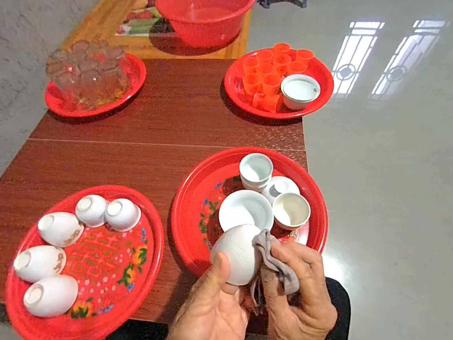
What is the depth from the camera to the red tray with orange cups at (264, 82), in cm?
51.9
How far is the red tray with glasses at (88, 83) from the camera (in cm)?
56.8
